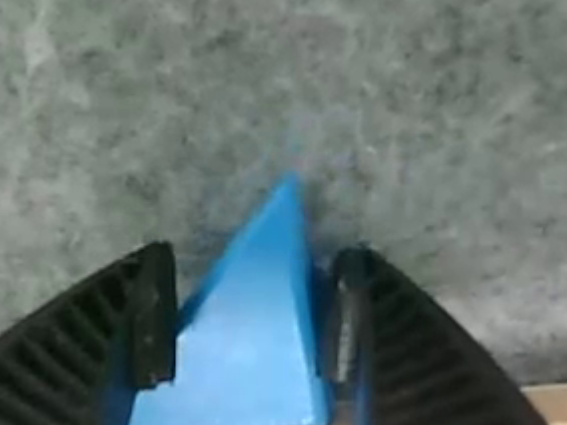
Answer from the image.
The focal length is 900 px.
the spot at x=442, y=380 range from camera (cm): 10.1
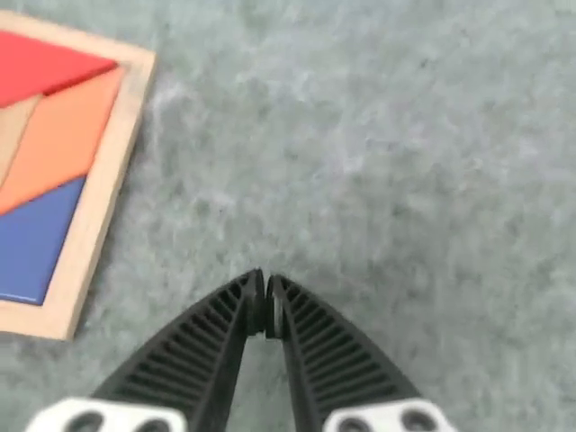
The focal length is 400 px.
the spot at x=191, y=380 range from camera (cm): 8.5
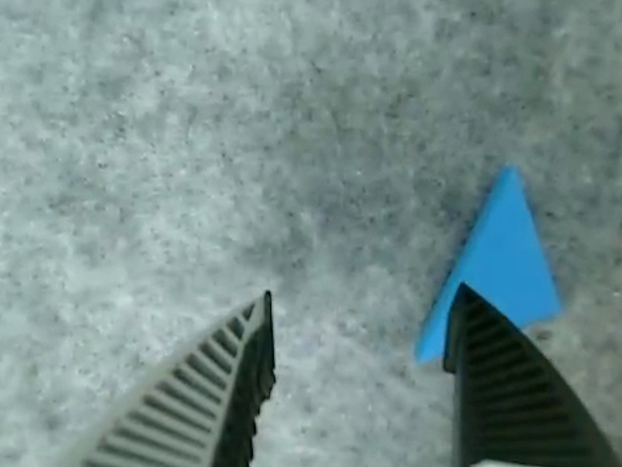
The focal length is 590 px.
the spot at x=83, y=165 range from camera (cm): 13.2
